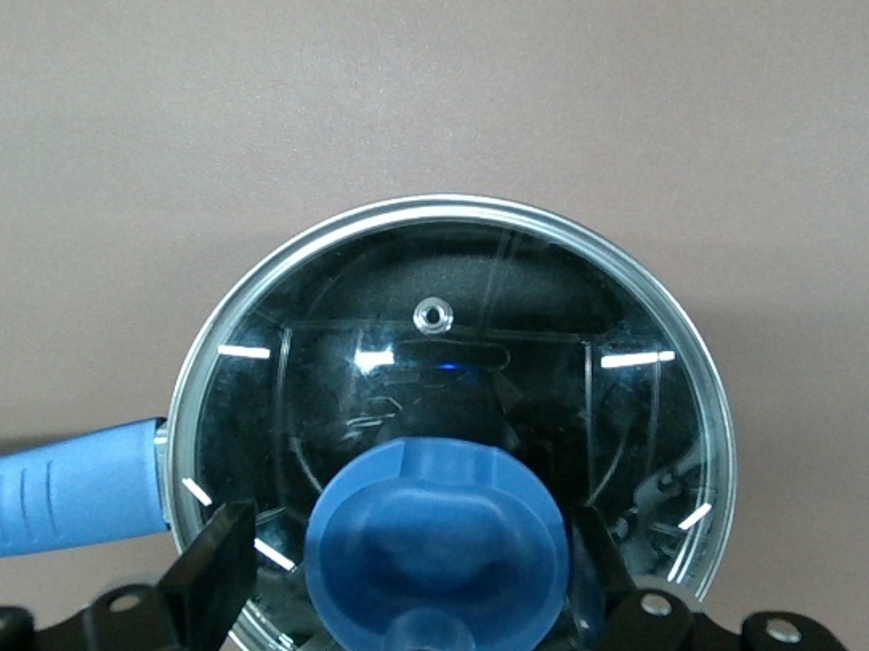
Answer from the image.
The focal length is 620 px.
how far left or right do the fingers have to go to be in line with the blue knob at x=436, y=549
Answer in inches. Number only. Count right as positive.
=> 0.3
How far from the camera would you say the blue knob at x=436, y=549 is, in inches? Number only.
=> 5.5
